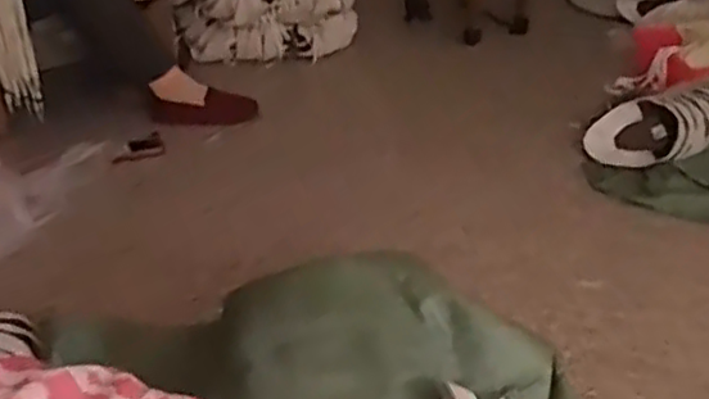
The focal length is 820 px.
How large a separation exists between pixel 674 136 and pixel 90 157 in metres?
1.169

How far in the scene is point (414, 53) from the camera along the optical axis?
6.967 ft

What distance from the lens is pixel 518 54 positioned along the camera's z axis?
216.3 centimetres

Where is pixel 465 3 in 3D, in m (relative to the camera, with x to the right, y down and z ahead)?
(0.297, -0.526, 2.175)

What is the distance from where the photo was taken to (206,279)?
1517 millimetres

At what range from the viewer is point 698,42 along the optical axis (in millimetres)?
2005

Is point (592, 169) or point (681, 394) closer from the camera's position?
point (681, 394)

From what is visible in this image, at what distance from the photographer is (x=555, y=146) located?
1.760 metres

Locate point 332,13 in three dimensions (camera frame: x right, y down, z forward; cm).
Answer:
(-5.6, -46.2, 202.6)

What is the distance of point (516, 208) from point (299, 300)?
769mm

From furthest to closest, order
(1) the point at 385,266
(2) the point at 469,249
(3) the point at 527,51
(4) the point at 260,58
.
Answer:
(3) the point at 527,51
(4) the point at 260,58
(2) the point at 469,249
(1) the point at 385,266

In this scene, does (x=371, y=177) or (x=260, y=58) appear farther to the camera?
(x=260, y=58)

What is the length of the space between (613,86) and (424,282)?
4.161ft

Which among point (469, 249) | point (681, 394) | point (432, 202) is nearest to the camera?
point (681, 394)

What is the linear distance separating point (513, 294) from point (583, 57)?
101.7cm

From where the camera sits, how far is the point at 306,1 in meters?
1.990

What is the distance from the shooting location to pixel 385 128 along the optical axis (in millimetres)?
1890

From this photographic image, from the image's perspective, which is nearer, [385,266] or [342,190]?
[385,266]

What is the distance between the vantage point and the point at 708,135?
1.702 meters

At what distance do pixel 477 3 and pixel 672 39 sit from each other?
0.515 metres

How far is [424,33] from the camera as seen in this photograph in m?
2.175

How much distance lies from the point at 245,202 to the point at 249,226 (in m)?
0.064

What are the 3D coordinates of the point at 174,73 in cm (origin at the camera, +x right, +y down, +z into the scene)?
(-36.5, -25.5, 166.9)
